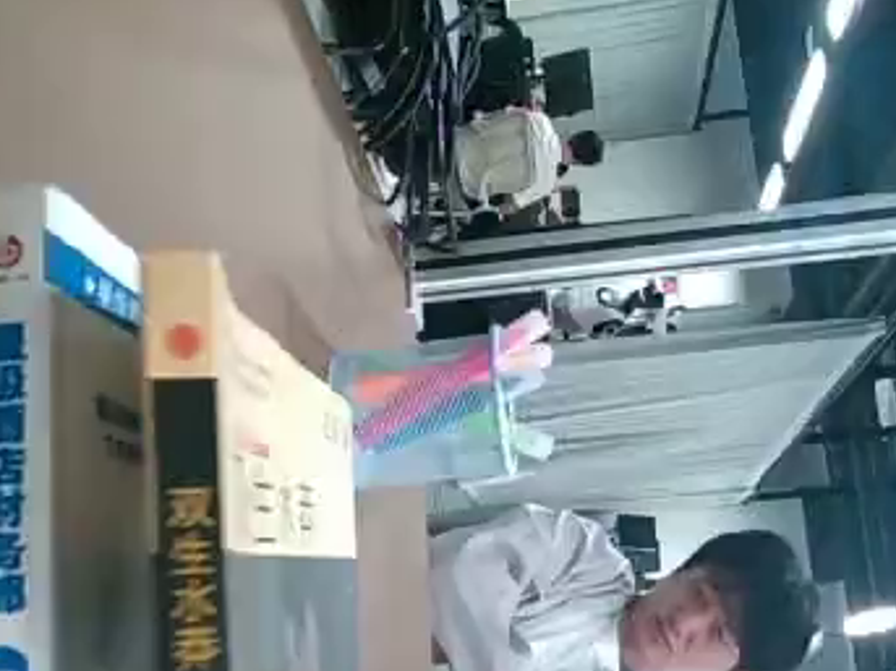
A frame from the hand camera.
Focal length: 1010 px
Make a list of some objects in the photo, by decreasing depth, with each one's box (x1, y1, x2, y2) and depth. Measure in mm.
- black monitor: [541, 47, 593, 117]; 5746 mm
- clear plastic container: [329, 329, 517, 488]; 552 mm

